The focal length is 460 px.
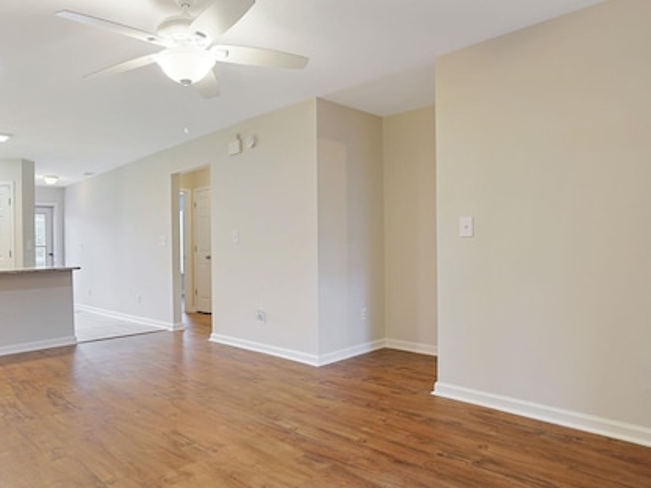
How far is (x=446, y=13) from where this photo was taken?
108 inches

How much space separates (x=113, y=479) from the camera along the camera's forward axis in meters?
2.09

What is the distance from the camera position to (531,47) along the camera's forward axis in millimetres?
2995

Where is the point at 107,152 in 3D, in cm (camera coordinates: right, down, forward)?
(-299, -125, 599)

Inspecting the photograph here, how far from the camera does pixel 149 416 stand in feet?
9.48

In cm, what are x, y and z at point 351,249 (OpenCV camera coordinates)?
(23, 5, 452)

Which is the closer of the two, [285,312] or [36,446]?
[36,446]

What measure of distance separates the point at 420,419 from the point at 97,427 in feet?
6.53

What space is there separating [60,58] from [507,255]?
3.26 meters

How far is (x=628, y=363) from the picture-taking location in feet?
8.84

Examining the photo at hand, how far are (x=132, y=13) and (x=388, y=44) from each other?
5.32 ft

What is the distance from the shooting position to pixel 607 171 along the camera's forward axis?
9.04 ft

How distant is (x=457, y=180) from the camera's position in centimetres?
332

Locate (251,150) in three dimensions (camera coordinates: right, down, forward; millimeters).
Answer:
(-792, -969, 4746)

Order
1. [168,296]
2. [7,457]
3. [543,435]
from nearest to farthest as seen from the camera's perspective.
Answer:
[7,457], [543,435], [168,296]

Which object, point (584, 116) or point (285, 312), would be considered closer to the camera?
point (584, 116)

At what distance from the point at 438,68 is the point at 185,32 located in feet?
6.31

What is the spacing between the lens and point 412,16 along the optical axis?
275 centimetres

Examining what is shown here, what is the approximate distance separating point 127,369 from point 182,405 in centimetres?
119

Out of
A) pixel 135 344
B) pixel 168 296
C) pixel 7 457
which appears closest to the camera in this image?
pixel 7 457

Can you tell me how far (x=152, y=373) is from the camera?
3.89m

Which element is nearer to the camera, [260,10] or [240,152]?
[260,10]

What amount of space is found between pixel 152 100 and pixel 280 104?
116 cm
